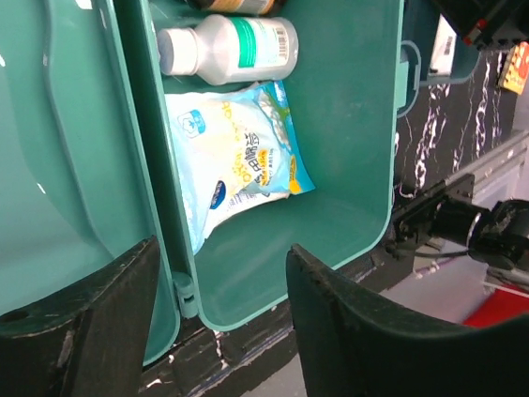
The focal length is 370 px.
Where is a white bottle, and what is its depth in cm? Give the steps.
Location: (234, 49)
Endpoints: (227, 18), (227, 82)
Apparent size = 82 - 18 = 64 px
Real size ≈ 4.0 cm
Distance from the camera = focal length * real size / apparent size = 370 * 4.0 / 64 = 23.1 cm
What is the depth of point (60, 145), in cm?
15.6
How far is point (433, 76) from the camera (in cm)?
38.9
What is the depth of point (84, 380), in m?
0.07
